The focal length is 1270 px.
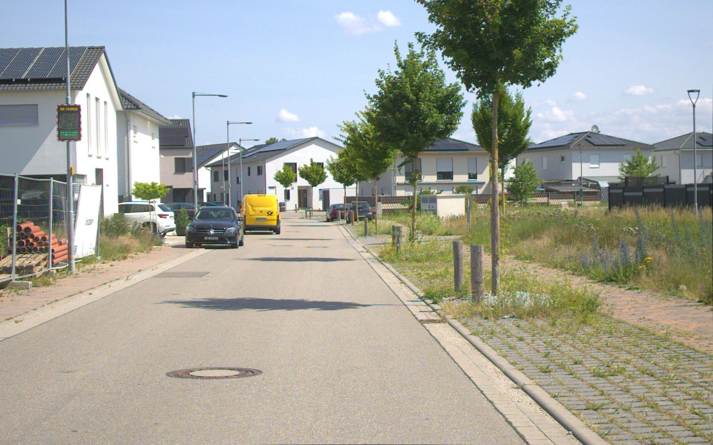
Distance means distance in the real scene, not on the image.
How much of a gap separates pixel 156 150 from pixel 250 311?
47337 mm

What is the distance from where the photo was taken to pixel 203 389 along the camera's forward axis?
33.9 ft

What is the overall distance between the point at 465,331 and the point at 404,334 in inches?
28.9

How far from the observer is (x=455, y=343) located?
14.0 metres

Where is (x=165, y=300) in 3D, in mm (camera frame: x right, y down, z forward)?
(-2946, 1279, 19823)

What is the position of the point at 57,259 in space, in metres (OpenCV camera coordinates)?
(-6.00, 0.84, 25.67)

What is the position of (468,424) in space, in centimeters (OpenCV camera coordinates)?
(79, 142, 879)

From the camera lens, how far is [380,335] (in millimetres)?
14709

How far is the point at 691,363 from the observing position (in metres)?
11.3

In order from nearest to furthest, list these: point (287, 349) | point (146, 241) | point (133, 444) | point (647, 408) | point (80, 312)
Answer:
1. point (133, 444)
2. point (647, 408)
3. point (287, 349)
4. point (80, 312)
5. point (146, 241)

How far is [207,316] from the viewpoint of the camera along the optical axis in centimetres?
1710

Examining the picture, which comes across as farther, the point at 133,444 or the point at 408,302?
the point at 408,302

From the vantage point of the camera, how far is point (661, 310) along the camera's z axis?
1649 cm

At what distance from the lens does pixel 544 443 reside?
8121mm

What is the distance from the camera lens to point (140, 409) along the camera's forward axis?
940cm

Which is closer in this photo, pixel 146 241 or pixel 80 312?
pixel 80 312

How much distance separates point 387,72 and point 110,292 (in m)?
14.4

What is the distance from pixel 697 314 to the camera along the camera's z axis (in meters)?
15.8

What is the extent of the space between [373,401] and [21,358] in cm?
420

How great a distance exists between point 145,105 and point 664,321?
46.6 m

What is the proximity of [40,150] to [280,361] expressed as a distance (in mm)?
34449

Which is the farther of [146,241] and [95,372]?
[146,241]

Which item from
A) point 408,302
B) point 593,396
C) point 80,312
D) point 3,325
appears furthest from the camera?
point 408,302
